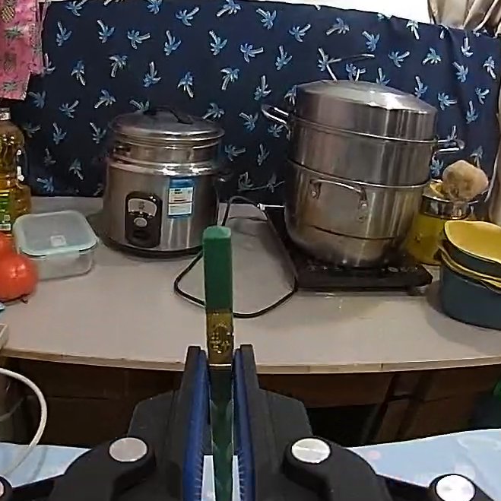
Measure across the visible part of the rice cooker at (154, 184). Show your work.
Real span: about 21.9 cm
Edge pixels: (104, 181), (216, 189)
Apparent span = sqrt((216 - 104)^2 + (189 - 181)^2) = 112 px
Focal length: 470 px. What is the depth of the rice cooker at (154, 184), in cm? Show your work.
Depth = focal length * real span / apparent span = 470 * 21.9 / 112 = 91.9 cm
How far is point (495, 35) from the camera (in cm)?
101.7
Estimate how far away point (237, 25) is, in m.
1.00
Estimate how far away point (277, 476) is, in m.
0.07
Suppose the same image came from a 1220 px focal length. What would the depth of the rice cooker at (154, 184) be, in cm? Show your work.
Depth = focal length * real span / apparent span = 1220 * 21.9 / 112 = 238.6 cm
